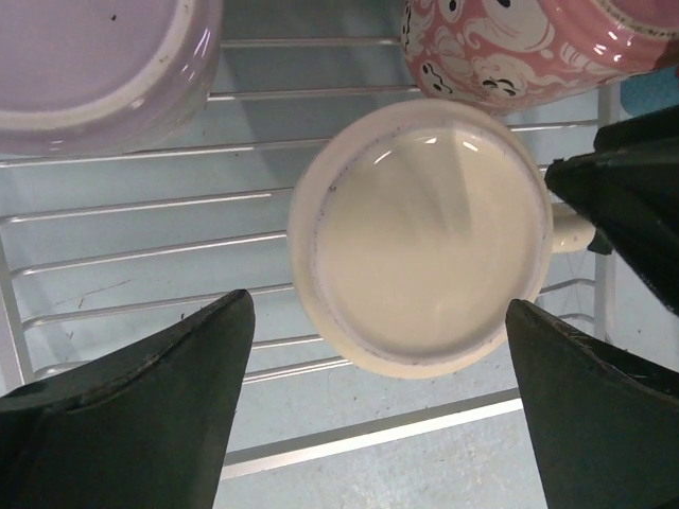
- farther target (pixel column 581, row 485, the lilac cup at column 57, row 64): the lilac cup at column 57, row 64
- farther target (the cream cup at column 422, row 239, pixel column 283, row 250): pixel column 283, row 250
- farther target (pixel column 664, row 189, pixel column 671, row 353): pixel column 671, row 353
